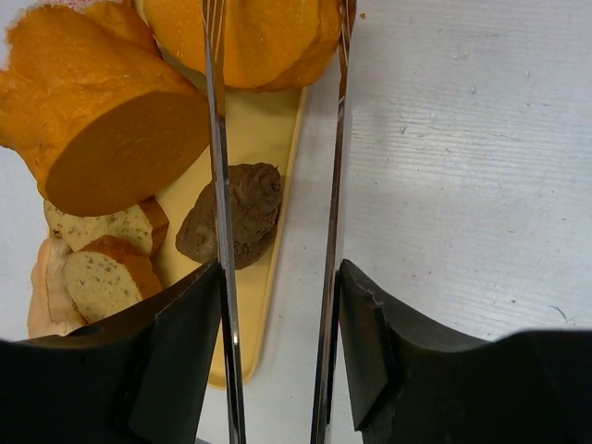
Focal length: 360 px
Input: For this image, determine the depth of the croissant located at (254, 203). Tell me briefly.
Output: The camera is separated from the croissant located at (254, 203) by 8.0 inches.
Input: For this image, determine the depth of the spot at (239, 110). Tell me briefly.
Output: The camera is separated from the spot at (239, 110) by 10.6 inches.
Input: For this image, determine the depth of the spot at (22, 206). Tell me briefly.
Output: The camera is separated from the spot at (22, 206) by 13.9 inches.
Input: For this image, determine the depth of the spot at (449, 262). Tell me briefly.
Output: The camera is separated from the spot at (449, 262) by 9.5 inches.
Input: For this image, determine the depth of the spot at (154, 146). Tell me briefly.
Output: The camera is separated from the spot at (154, 146) by 9.3 inches.
Input: For this image, determine the depth of the spot at (394, 106). Tell me briefly.
Output: The camera is separated from the spot at (394, 106) by 9.4 inches.
Input: Depth of the spot at (151, 61) from the viewer? Tell me briefly.
Output: From where the picture was taken, the spot at (151, 61) is about 8.3 inches away.
Input: How far is the spot at (551, 212) from where the picture was taken? Tell me briefly.
Output: Relative to the camera, the spot at (551, 212) sits at a depth of 8.6 inches.
